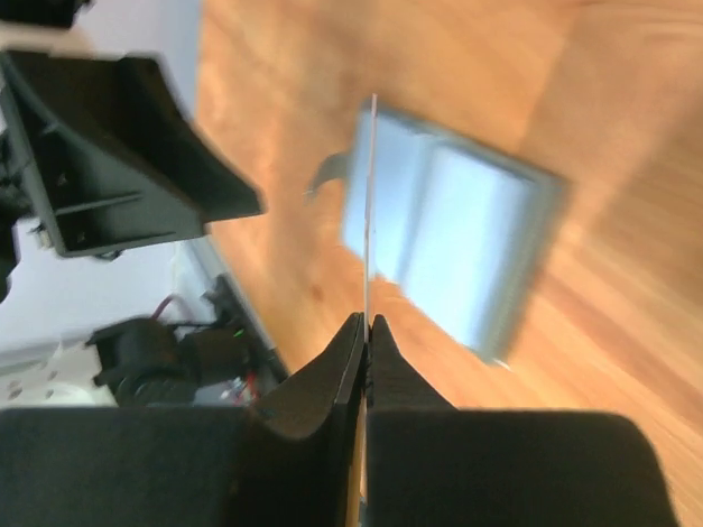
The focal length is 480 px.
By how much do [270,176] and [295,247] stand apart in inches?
2.95

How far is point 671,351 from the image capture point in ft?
0.577

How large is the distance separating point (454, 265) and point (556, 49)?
0.113 m

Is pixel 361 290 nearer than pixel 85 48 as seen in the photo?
No

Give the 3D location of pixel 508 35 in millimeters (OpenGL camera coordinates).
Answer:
(73, 105, -216)

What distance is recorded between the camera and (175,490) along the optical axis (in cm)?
3.1

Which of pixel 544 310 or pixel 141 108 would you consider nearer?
pixel 544 310

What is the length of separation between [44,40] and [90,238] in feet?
0.370

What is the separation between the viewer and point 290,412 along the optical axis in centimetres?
7.5

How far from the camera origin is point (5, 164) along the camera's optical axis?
279 mm

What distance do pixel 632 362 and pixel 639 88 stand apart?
4.28 inches

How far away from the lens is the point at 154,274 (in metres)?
0.803

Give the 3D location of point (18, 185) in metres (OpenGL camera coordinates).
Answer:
(-0.187, 0.044, -0.284)

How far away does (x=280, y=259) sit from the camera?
1.519ft

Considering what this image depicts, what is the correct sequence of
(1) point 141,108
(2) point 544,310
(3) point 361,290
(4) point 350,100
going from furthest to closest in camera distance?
(3) point 361,290
(4) point 350,100
(1) point 141,108
(2) point 544,310

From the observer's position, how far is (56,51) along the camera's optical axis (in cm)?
26.8

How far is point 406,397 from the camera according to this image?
0.267 ft

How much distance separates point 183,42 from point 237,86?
0.590ft

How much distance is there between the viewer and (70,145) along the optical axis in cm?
24.3

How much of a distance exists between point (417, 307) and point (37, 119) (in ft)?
0.731

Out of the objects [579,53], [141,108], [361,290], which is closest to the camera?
[579,53]

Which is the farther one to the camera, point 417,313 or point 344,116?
point 344,116

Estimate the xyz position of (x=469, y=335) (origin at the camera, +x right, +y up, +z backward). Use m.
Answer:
(0.064, -0.039, -0.255)
